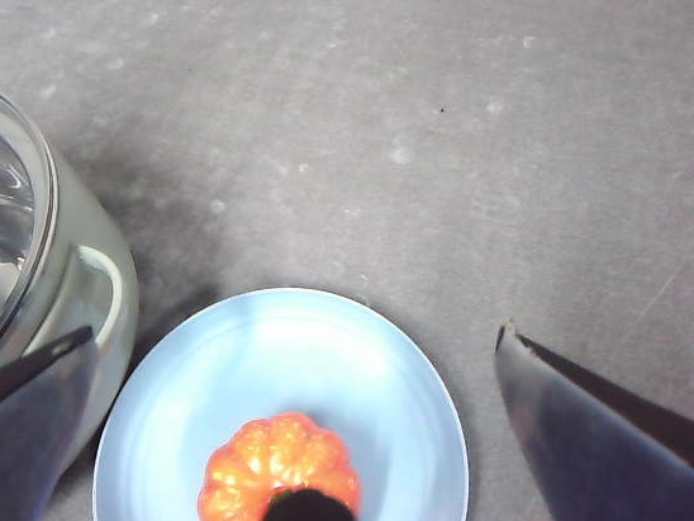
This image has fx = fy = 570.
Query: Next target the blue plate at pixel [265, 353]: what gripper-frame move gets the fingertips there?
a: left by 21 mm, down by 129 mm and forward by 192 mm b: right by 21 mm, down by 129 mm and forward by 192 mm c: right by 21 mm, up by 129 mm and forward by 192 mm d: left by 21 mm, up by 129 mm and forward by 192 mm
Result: a
